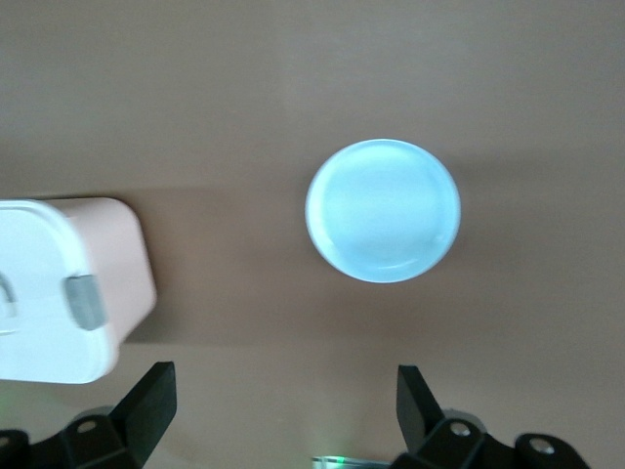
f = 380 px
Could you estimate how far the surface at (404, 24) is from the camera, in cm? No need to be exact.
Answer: around 41 cm
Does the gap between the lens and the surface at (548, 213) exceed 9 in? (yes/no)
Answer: yes
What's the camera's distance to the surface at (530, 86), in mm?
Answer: around 407 mm
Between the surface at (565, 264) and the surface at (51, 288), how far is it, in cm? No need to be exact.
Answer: around 61 cm
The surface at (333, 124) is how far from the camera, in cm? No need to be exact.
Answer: around 46 cm
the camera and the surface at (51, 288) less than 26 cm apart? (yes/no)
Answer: no
